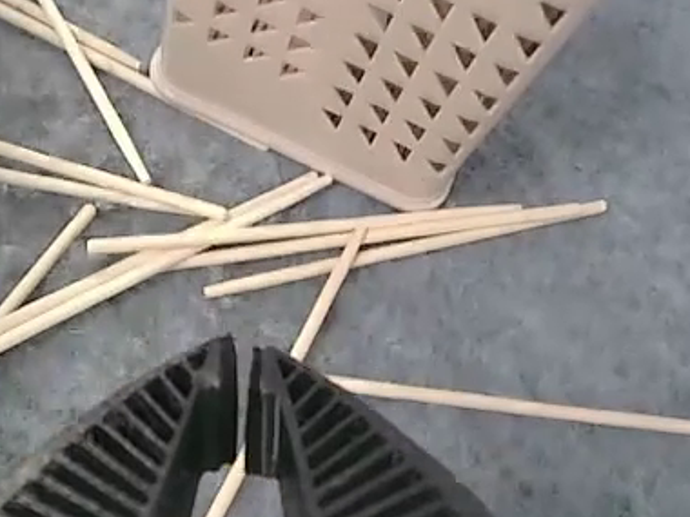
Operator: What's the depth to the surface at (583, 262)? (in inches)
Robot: Roughly 15.0 in from the viewpoint.
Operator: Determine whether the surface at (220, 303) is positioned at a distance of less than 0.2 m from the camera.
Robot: No.
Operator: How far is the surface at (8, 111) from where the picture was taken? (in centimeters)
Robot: The surface at (8, 111) sits about 34.1 cm away.
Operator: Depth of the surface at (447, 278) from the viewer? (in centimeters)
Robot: The depth is 35.9 cm.
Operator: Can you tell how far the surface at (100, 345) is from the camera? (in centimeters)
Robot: Estimated at 31.2 cm.
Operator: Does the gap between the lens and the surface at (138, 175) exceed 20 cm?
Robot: Yes.
